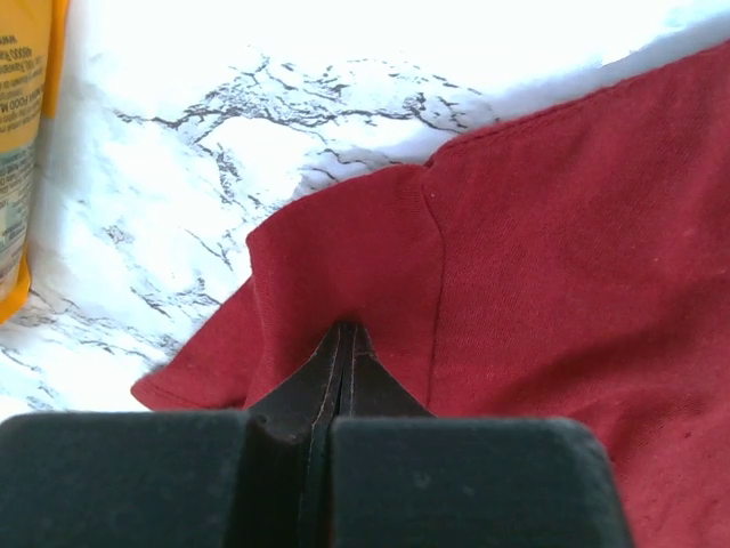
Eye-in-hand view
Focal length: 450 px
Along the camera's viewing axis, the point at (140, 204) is 14.3 cm out.
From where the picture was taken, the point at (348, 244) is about 12.8 cm away.
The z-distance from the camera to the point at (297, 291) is 13.6 cm.
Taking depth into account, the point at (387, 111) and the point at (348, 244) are 3.7 cm apart.
